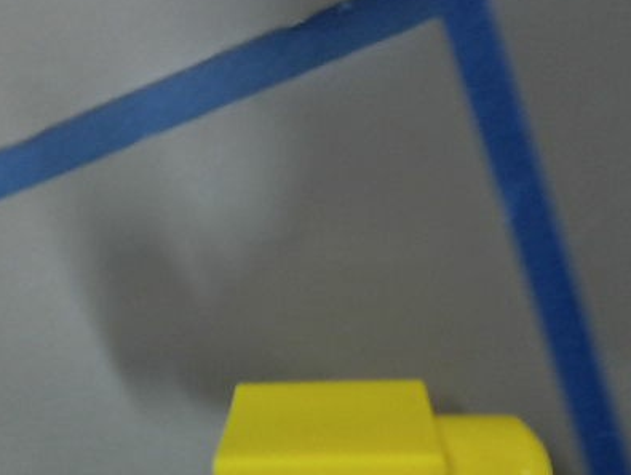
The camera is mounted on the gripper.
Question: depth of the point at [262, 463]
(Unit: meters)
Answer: 0.129 m

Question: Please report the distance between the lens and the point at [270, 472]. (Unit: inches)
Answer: 5.1 in

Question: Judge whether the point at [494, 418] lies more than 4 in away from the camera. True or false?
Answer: true

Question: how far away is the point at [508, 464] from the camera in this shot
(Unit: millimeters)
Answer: 136 mm

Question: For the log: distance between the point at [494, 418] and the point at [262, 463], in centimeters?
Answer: 4.9 cm

